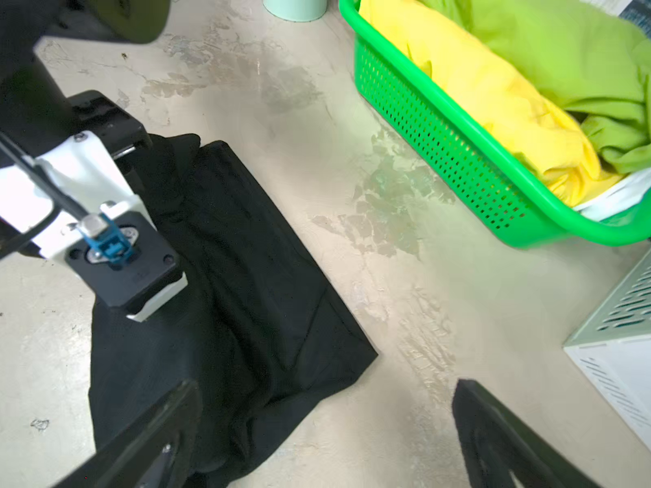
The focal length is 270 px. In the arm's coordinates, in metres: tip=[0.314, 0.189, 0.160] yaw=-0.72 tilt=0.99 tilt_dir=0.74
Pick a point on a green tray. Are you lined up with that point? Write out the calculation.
Green tray: pixel (525, 216)
Where the gripper would land, going straight down: (299, 403)
Offset right in the image ≈ 0.196 m
Offset up in the image ≈ 0.143 m
Image right, in the arm's axes = (cos(yaw), sin(yaw)) = (cos(-0.72), sin(-0.72)) = (0.752, -0.659)
Image up, in the arm's axes = (-sin(yaw), cos(yaw)) = (0.659, 0.752)
Move = offset right × image right + offset up × image up = 0.196 × (0.752, -0.659) + 0.143 × (0.659, 0.752) = (0.242, -0.022) m
Goal = tip + move = (0.314, 0.189) + (0.242, -0.022) = (0.556, 0.167) m
Length of the move = √(0.242² + (-0.022)²) = 0.243 m
Lined up (within 0.02 m)? 0.243 ≥ 0.02, so no
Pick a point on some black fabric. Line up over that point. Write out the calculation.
Black fabric: pixel (260, 332)
Where the gripper would land, going straight down: (299, 403)
Offset right in the image ≈ -0.036 m
Offset up in the image ≈ 0.049 m
Image right, in the arm's axes = (cos(yaw), sin(yaw)) = (cos(-0.72), sin(-0.72)) = (0.752, -0.659)
Image up, in the arm's axes = (-sin(yaw), cos(yaw)) = (0.659, 0.752)
Move = offset right × image right + offset up × image up = -0.036 × (0.752, -0.659) + 0.049 × (0.659, 0.752) = (0.005, 0.061) m
Goal = tip + move = (0.314, 0.189) + (0.005, 0.061) = (0.319, 0.250) m
Length of the move = √(0.005² + 0.061²) = 0.061 m
Lined up before the move (within 0.02 m)? 0.061 ≥ 0.02, so no
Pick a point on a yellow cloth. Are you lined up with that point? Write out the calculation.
Yellow cloth: pixel (534, 129)
Where the gripper would land, going straight down: (299, 403)
Offset right in the image ≈ 0.173 m
Offset up in the image ≈ 0.184 m
Image right, in the arm's axes = (cos(yaw), sin(yaw)) = (cos(-0.72), sin(-0.72)) = (0.752, -0.659)
Image up, in the arm's axes = (-sin(yaw), cos(yaw)) = (0.659, 0.752)
Move = offset right × image right + offset up × image up = 0.173 × (0.752, -0.659) + 0.184 × (0.659, 0.752) = (0.251, 0.024) m
Goal = tip + move = (0.314, 0.189) + (0.251, 0.024) = (0.565, 0.213) m
Length of the move = √(0.251² + 0.024²) = 0.252 m
Lined up (within 0.02 m)? 0.252 ≥ 0.02, so no
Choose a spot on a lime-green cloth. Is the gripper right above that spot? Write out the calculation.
Lime-green cloth: pixel (588, 58)
Where the gripper would land, going straight down: (299, 403)
Offset right in the image ≈ 0.237 m
Offset up in the image ≈ 0.256 m
Image right, in the arm's axes = (cos(yaw), sin(yaw)) = (cos(-0.72), sin(-0.72)) = (0.752, -0.659)
Image up, in the arm's axes = (-sin(yaw), cos(yaw)) = (0.659, 0.752)
Move = offset right × image right + offset up × image up = 0.237 × (0.752, -0.659) + 0.256 × (0.659, 0.752) = (0.347, 0.036) m
Goal = tip + move = (0.314, 0.189) + (0.347, 0.036) = (0.661, 0.225) m
Length of the move = √(0.347² + 0.036²) = 0.349 m
Lined up (within 0.02 m)? 0.349 ≥ 0.02, so no
